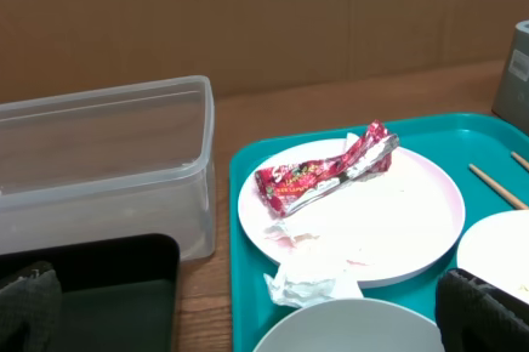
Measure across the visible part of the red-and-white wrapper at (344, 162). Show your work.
True span ≈ 14.0 cm
Endpoints: (261, 197), (398, 140)
Apparent span = √((398 − 261)² + (197 − 140)²) = 148 px
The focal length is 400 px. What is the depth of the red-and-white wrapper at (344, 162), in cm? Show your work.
Depth = focal length × true span ÷ apparent span = 400 × 14.0 ÷ 148 = 37.8 cm
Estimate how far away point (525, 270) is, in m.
0.262
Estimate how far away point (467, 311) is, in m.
0.083
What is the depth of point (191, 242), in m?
0.311
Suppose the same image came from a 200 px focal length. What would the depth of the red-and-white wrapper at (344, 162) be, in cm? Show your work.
Depth = focal length × true span ÷ apparent span = 200 × 14.0 ÷ 148 = 18.9 cm
